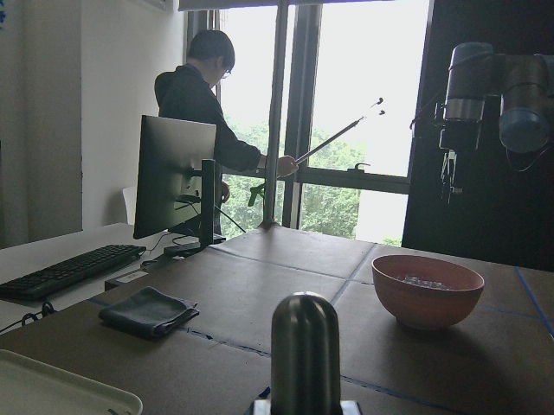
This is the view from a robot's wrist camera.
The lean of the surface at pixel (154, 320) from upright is 87°.
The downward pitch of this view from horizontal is 10°.
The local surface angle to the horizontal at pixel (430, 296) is 86°.
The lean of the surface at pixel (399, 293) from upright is 6°.
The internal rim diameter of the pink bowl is 8 inches.
